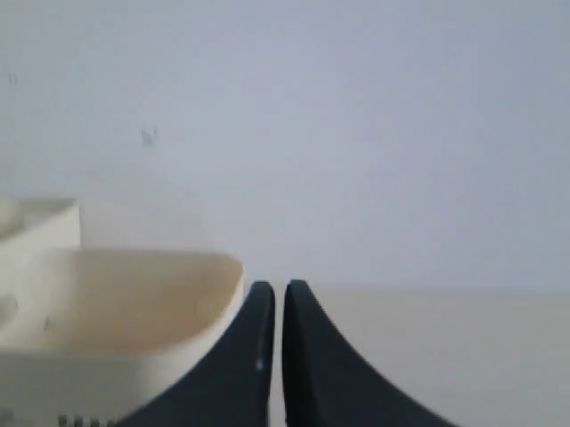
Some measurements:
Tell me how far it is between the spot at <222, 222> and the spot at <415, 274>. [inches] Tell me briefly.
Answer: Roughly 12.1 in.
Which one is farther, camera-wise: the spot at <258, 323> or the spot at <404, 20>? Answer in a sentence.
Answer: The spot at <404, 20> is more distant.
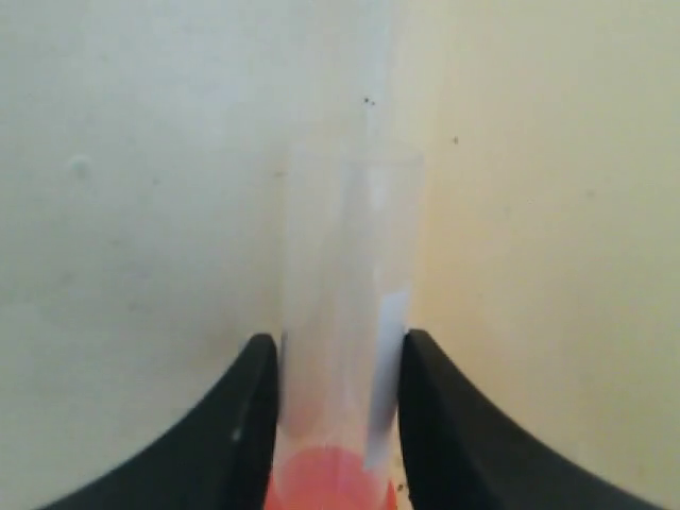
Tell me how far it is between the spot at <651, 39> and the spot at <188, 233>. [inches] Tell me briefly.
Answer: Roughly 5.0 in.
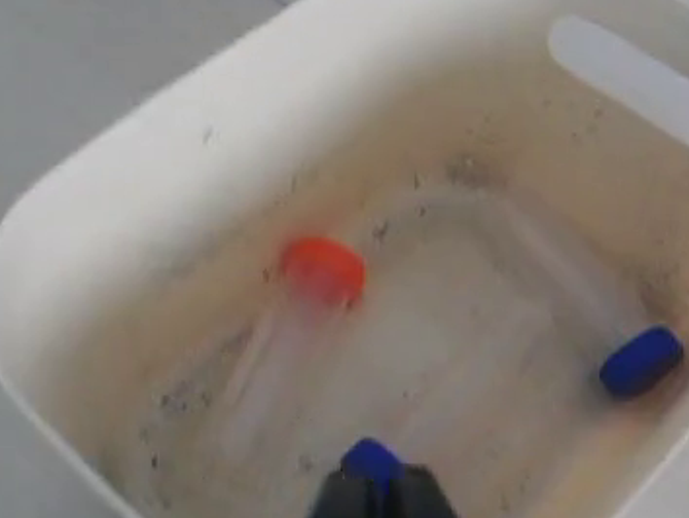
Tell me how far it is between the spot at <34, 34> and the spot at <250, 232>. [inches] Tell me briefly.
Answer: Roughly 8.5 in.
